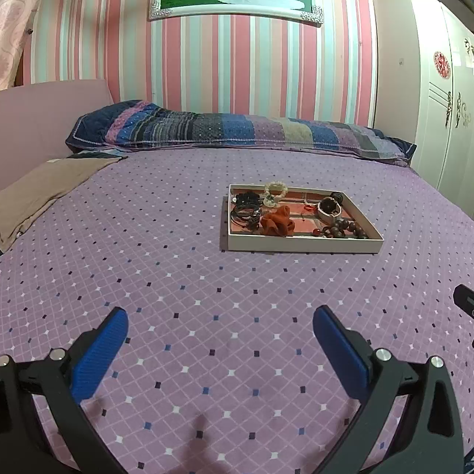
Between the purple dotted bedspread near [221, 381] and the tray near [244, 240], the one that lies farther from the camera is the tray.
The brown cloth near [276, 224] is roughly 2 in across.
